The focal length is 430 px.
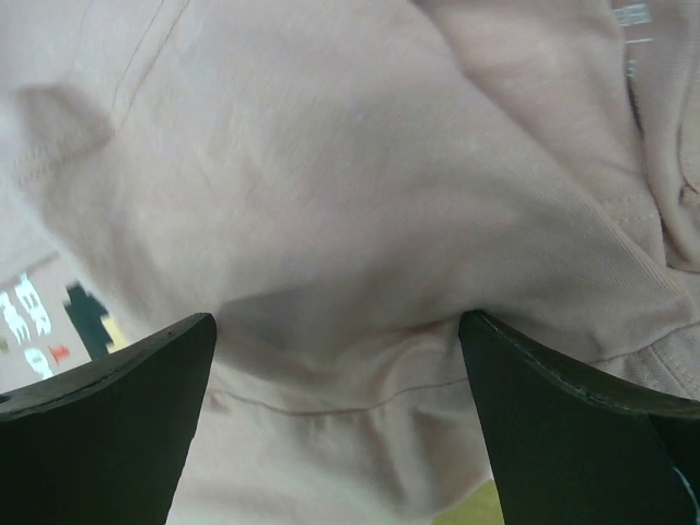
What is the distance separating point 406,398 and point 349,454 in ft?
0.10

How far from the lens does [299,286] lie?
150mm

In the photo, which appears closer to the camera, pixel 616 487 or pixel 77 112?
pixel 616 487

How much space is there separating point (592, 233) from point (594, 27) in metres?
0.06

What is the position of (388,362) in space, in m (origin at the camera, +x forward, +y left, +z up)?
(0.153, -0.013, -0.034)

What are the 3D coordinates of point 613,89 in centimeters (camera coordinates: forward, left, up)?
(11.9, -7.3, 4.9)

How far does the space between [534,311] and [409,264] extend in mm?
41

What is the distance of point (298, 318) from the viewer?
0.504ft

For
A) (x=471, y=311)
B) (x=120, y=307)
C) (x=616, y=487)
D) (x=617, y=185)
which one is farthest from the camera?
(x=120, y=307)

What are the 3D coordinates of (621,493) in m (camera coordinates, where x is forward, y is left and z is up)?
(0.064, -0.040, -0.034)

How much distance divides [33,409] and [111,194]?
0.409ft

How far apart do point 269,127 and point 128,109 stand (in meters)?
0.07

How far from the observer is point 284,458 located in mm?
173

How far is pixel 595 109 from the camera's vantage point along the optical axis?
4.76 inches

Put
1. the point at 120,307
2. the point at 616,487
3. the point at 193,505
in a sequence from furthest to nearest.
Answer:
the point at 193,505
the point at 120,307
the point at 616,487

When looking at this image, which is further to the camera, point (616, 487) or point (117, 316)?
point (117, 316)

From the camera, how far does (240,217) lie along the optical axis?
5.98 inches

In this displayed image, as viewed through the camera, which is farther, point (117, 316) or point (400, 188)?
point (117, 316)

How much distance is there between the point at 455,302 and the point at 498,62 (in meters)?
0.07

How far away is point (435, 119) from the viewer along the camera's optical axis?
128 mm

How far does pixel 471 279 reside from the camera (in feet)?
0.45

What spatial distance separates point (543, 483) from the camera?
0.09 m

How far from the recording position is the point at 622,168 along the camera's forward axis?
12.2 centimetres
